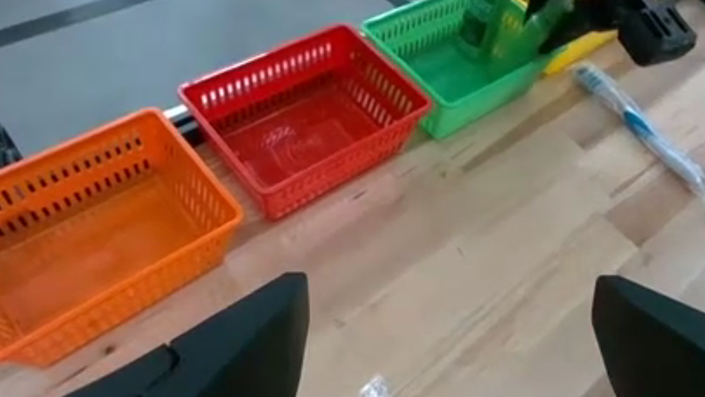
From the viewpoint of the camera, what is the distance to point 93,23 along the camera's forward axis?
5.748 feet

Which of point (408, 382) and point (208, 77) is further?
point (208, 77)

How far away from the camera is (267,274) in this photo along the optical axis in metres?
0.39

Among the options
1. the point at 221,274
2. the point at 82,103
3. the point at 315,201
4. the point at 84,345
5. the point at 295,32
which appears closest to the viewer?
the point at 84,345

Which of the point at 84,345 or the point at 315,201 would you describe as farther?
the point at 315,201

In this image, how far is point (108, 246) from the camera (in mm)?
385

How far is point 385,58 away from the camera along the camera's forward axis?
0.44 metres

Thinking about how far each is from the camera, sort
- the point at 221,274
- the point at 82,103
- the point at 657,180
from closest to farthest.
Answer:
1. the point at 221,274
2. the point at 657,180
3. the point at 82,103

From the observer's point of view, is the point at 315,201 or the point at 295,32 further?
the point at 295,32

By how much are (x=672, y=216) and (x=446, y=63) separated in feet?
0.80

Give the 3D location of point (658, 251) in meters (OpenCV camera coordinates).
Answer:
(0.245, 0.042, 0.430)

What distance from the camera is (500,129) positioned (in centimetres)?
49.0

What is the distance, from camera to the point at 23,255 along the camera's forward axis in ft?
1.23

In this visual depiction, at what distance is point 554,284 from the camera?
1.323ft

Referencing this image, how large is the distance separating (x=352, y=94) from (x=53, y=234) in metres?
0.25

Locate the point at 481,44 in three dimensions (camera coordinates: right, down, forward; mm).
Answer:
(122, -145, 525)

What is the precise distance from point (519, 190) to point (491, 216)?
3.9cm

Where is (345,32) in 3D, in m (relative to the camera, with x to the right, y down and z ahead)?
(-0.005, -0.135, 0.462)

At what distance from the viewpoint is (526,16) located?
479 mm

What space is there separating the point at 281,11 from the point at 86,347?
65.98 inches

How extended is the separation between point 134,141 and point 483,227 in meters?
0.26

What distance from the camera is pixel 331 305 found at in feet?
1.24

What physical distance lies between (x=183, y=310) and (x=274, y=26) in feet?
5.19
